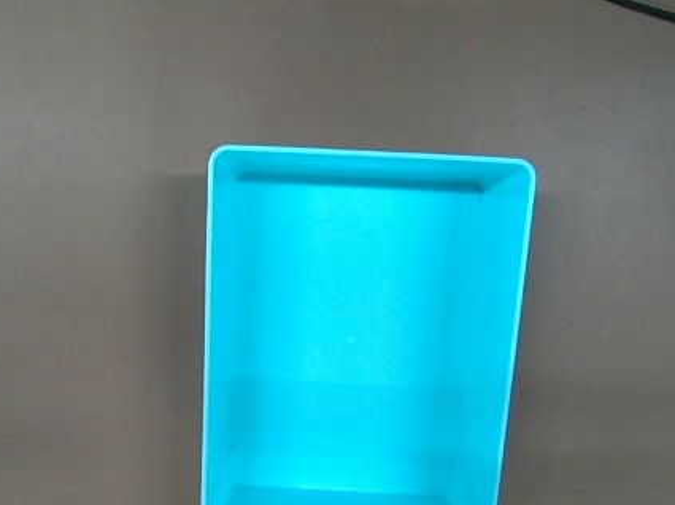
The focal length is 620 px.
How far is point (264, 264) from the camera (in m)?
0.553
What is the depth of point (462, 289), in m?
0.549
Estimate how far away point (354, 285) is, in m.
0.555
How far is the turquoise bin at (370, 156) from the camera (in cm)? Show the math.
Real size ≈ 23.9 cm
Edge pixels: (205, 343), (516, 360)
Size in the image = √((516 - 205)² + (360 - 343)²) = 311 px
Depth = focal length · real size / size in the image = 620 · 23.9 / 311 = 47.6 cm
